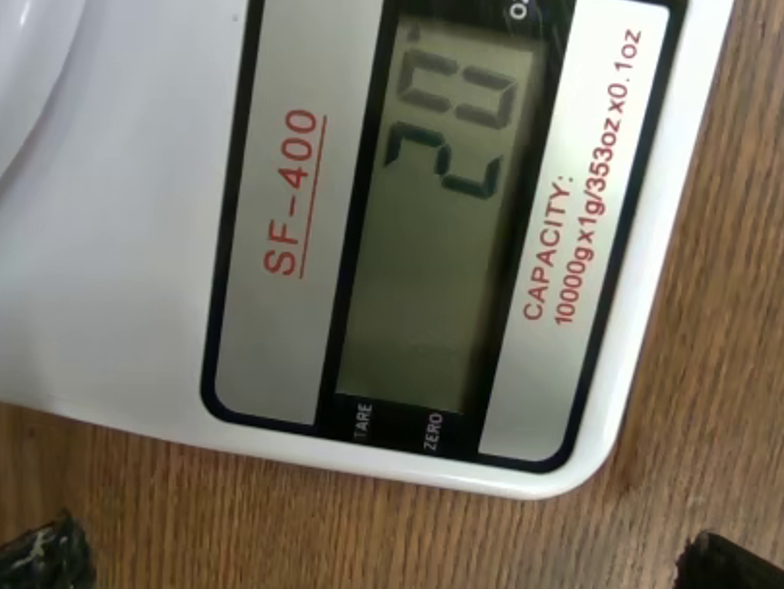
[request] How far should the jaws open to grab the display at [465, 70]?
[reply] approx. 2.0cm
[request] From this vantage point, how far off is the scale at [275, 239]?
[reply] approx. 8.7cm
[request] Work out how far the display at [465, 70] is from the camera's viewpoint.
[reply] approx. 8.3cm
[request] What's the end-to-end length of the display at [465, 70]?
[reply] approx. 5.2cm
